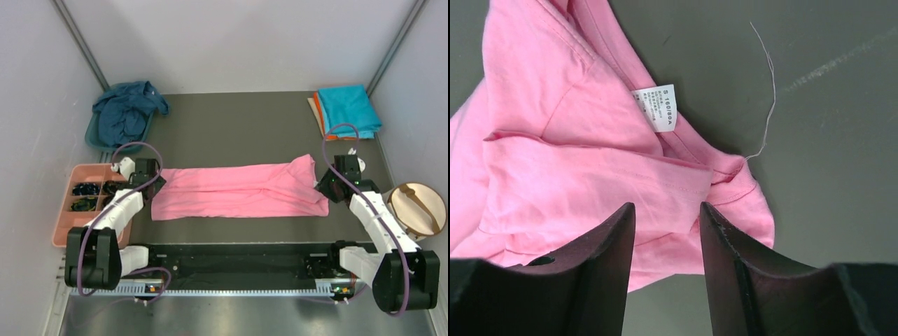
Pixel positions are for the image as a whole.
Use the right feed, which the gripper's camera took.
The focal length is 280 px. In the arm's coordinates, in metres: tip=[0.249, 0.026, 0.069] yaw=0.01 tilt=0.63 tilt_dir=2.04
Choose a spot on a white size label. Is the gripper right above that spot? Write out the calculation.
White size label: pixel (658, 107)
Spot straight below the gripper: (687, 181)
Error right in the picture ≈ -0.024 m
Error up in the picture ≈ 0.048 m
Picture right, in the arm's axes = (cos(yaw), sin(yaw)) = (cos(0.01), sin(0.01)) = (1.000, 0.010)
Picture up, in the arm's axes = (-sin(yaw), cos(yaw)) = (-0.010, 1.000)
Move = error right * picture right + error up * picture up = -0.024 * (1.000, 0.010) + 0.048 * (-0.010, 1.000) = (-0.024, 0.048) m
Target = tip + move = (0.249, 0.026) + (-0.024, 0.048) = (0.225, 0.074) m
Distance to move = sqrt((-0.024)^2 + 0.048^2) = 0.054 m
Lined up (within 0.02 m)? 0.054 >= 0.02, so no
